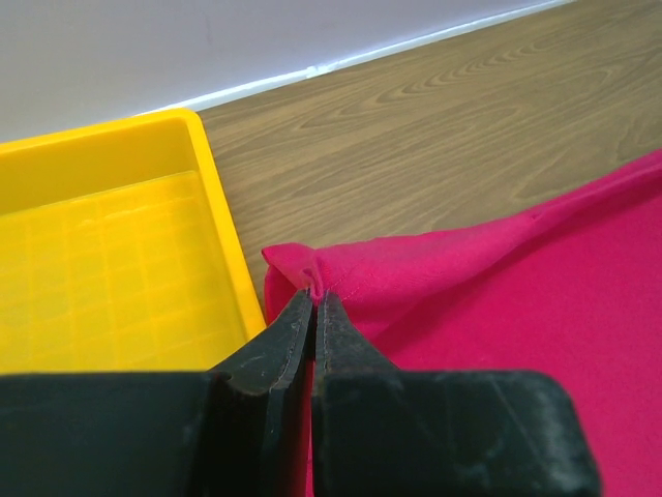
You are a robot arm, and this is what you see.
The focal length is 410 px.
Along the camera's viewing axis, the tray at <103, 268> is 12.4 inches out.
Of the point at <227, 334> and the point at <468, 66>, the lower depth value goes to the point at <227, 334>.
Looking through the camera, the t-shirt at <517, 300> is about 12.8 inches away.
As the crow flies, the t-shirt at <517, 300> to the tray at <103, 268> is 13.0 inches.
